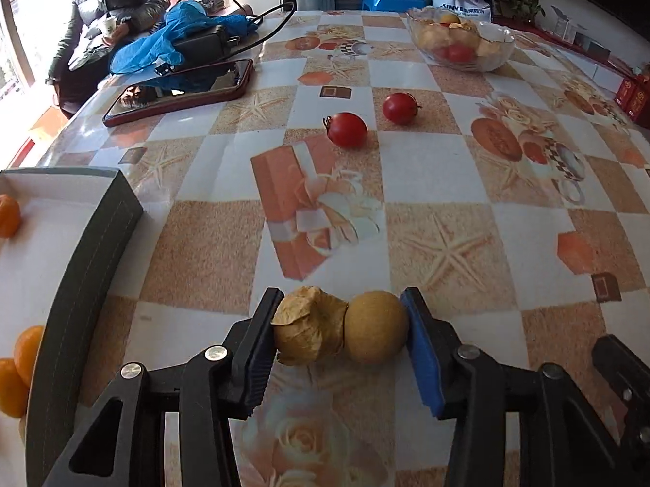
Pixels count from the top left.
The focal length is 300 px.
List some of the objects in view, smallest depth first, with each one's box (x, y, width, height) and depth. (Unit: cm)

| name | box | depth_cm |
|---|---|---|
| red gift box | [251, 135, 131, 146] | 15.7 |
| red cherry tomato | [324, 112, 43, 36] | 17.3 |
| red cherry tomato | [383, 92, 36, 33] | 19.1 |
| clear glass bowl | [407, 6, 108, 66] | 23.7 |
| smartphone | [103, 59, 151, 68] | 23.8 |
| red cherry tomato | [446, 43, 30, 20] | 24.6 |
| blue cloth | [110, 0, 148, 74] | 24.8 |

